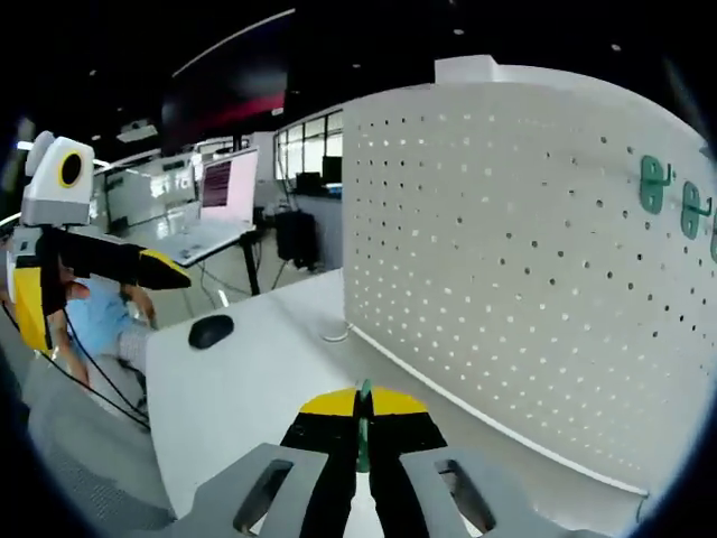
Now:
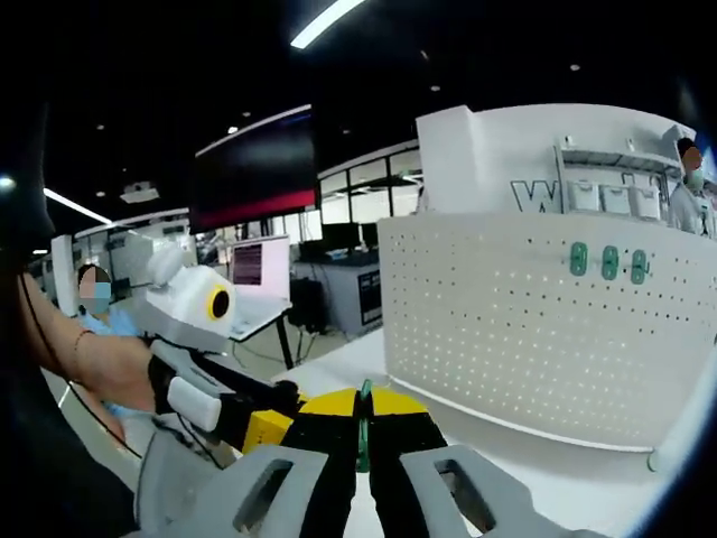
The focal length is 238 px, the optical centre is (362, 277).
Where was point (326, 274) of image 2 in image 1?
[321, 207]
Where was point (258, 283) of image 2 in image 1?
[224, 203]
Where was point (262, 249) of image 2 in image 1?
[231, 166]
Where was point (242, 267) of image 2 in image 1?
[212, 187]
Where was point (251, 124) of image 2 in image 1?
[228, 36]
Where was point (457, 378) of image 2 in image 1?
[434, 344]
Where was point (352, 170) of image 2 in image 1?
hidden
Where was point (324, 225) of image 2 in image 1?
[325, 157]
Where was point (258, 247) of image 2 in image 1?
[227, 164]
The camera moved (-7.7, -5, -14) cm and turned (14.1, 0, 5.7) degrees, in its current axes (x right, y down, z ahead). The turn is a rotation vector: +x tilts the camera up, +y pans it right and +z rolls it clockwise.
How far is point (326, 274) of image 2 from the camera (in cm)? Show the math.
Match in image 1: (321, 207)
Lens distortion: small
Corrected for the turn = (321, 207) rotated by (-14.1, 0, -5.7) degrees = (319, 272)
Disparity in x = 319 - 326 = -7 px, too small to triangulate
Depth ≈ 269.7 cm
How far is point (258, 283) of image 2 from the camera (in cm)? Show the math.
Match in image 1: (224, 203)
Lens distortion: too large to triangulate
Depth ≈ 83.8 cm
